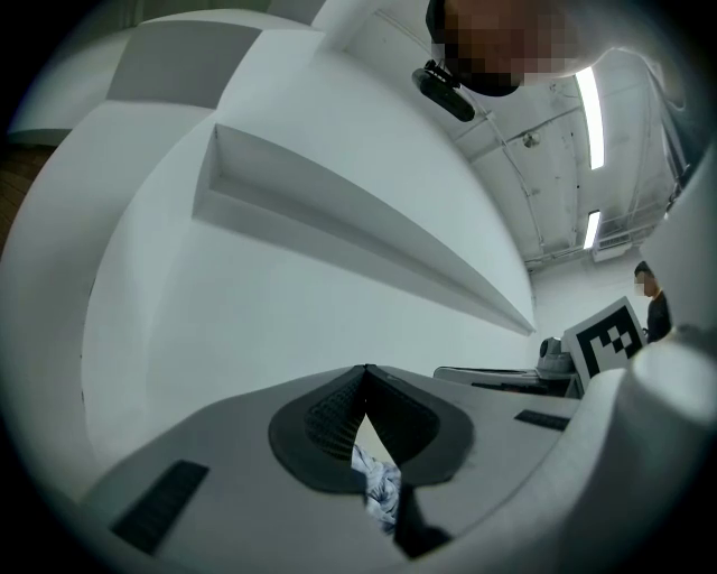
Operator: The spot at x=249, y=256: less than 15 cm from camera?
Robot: No
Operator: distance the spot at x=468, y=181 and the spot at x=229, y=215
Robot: 160.6 cm
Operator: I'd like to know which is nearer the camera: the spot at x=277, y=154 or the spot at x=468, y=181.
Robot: The spot at x=277, y=154
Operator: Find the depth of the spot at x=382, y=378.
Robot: 8.8 cm
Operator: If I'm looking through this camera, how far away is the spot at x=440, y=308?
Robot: 74.2 cm
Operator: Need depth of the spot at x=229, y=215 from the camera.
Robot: 34.5 cm
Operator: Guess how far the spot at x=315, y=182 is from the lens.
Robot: 35.4 cm
